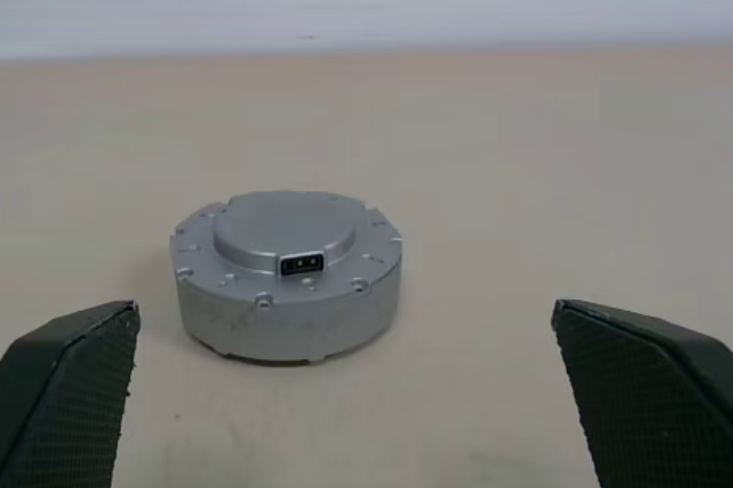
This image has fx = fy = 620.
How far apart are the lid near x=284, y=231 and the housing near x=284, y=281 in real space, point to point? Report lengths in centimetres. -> 2.2 centimetres.
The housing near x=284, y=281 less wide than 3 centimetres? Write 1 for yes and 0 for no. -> 0
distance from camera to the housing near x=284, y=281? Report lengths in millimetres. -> 207 millimetres.
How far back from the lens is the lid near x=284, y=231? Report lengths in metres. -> 0.220 metres.
